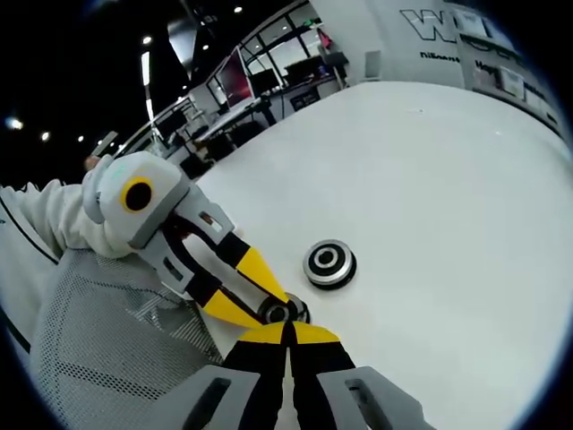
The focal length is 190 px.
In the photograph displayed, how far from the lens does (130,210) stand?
0.334ft

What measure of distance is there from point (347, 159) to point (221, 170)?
0.345 metres

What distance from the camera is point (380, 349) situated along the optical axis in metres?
0.103

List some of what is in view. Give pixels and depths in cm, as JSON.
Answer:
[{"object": "small metal wheel", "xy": [285, 310], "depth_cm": 13.5}]

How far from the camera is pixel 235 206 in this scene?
30.8cm

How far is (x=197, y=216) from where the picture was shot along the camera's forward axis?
142 millimetres

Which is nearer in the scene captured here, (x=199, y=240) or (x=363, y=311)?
(x=363, y=311)

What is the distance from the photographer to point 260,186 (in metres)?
0.316

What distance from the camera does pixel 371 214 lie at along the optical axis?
0.183m

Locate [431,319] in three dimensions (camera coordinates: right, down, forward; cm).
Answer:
(10.4, 6.8, 9.7)

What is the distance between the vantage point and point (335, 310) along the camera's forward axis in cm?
13.8

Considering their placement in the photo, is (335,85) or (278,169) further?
(335,85)

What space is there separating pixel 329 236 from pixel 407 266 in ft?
0.274

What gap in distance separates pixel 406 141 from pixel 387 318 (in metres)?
0.264

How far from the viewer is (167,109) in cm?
264.9

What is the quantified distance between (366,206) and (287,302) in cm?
12.9

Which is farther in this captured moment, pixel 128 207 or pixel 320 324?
pixel 320 324

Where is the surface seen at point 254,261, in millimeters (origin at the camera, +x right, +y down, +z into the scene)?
(-26, 26, 137)
